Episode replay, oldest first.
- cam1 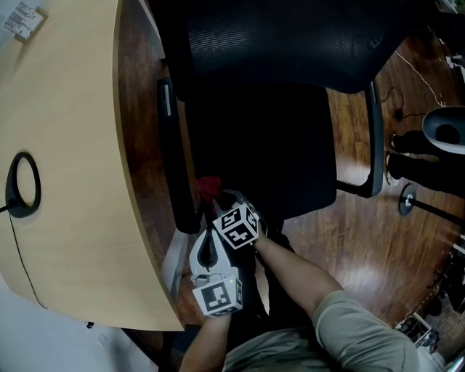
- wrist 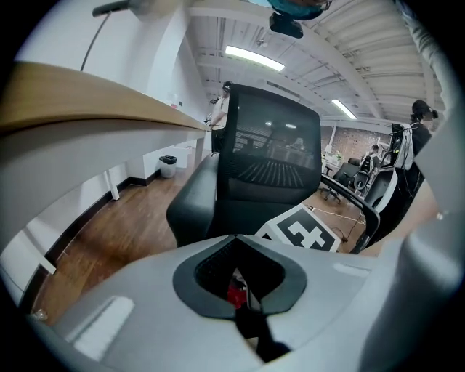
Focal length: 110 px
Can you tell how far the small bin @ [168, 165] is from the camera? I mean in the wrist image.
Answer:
1458 millimetres
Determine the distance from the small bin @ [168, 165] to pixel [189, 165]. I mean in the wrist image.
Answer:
817 millimetres
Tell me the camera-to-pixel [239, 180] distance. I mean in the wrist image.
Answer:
431 millimetres
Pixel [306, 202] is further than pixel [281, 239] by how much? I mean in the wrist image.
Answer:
1553 millimetres
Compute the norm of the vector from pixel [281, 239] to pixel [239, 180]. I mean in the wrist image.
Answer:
354 millimetres
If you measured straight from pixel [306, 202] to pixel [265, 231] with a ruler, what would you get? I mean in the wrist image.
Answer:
1993 millimetres
